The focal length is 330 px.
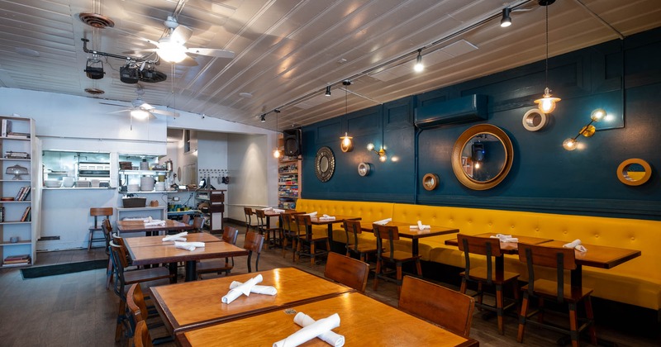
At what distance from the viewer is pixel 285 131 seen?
9.49 meters

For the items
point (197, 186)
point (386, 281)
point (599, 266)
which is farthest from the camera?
point (197, 186)

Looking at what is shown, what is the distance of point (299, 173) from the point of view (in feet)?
31.3

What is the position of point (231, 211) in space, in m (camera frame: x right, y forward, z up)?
(-3.78, 12.61, -1.47)

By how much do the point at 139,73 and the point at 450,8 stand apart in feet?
14.3

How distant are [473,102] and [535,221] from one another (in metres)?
1.87

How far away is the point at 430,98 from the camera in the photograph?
5.83 metres

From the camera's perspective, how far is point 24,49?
5.04m

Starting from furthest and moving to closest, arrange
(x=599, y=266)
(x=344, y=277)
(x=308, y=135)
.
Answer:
(x=308, y=135), (x=599, y=266), (x=344, y=277)

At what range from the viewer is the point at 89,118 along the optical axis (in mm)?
7848

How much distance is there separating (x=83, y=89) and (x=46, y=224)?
314 cm

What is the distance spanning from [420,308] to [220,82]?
5814 millimetres

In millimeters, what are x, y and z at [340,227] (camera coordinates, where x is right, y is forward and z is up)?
(221, 7039, -1156)

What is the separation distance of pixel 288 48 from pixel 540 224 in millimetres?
4082

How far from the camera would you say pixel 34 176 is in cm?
636

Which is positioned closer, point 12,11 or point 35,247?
point 12,11

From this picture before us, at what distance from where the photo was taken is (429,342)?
4.25 ft

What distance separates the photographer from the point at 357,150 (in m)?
7.54

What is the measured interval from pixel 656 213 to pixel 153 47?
665cm

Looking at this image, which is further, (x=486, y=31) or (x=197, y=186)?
(x=197, y=186)

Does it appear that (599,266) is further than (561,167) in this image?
No

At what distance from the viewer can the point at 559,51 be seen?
4117 mm

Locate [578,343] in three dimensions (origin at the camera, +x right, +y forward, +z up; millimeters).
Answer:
(2148, 2852, -1469)
